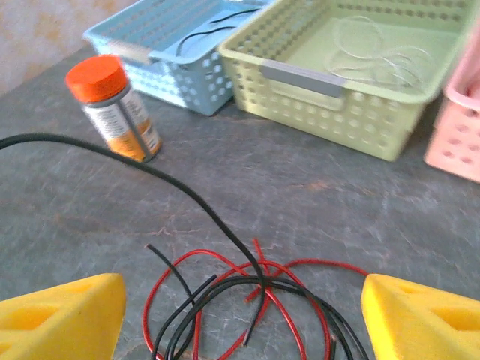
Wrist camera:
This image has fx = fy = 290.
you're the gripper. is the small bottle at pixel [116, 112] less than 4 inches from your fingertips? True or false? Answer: false
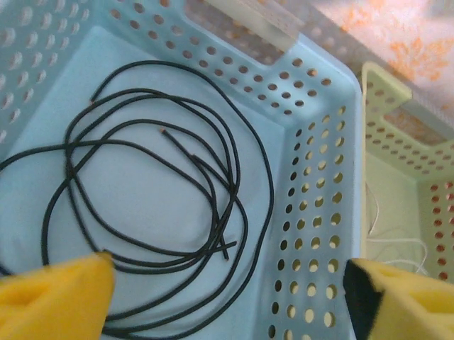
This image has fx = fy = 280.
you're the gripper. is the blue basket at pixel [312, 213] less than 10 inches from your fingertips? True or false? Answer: true
